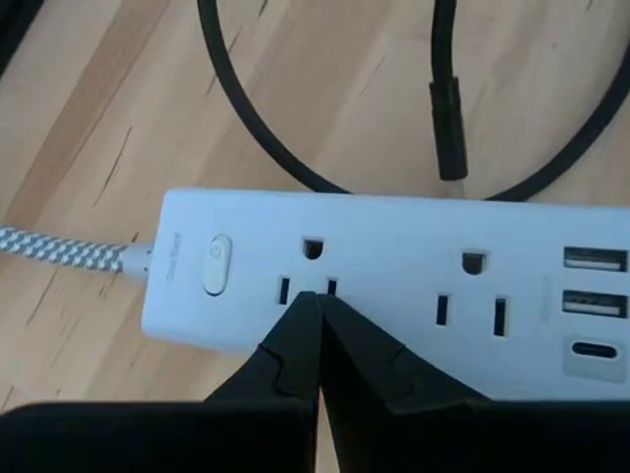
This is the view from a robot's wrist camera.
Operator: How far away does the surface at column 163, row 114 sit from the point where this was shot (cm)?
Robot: Approximately 14.2 centimetres
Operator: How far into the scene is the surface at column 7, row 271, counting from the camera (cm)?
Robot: Approximately 14.7 centimetres
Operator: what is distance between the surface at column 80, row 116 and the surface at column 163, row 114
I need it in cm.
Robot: Approximately 3.5 centimetres
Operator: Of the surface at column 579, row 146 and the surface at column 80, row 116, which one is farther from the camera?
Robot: The surface at column 80, row 116
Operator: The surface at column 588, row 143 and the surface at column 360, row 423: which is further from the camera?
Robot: The surface at column 588, row 143
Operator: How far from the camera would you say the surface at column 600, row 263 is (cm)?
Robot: Approximately 9.4 centimetres
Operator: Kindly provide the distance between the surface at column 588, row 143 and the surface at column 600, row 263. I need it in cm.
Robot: Approximately 3.5 centimetres
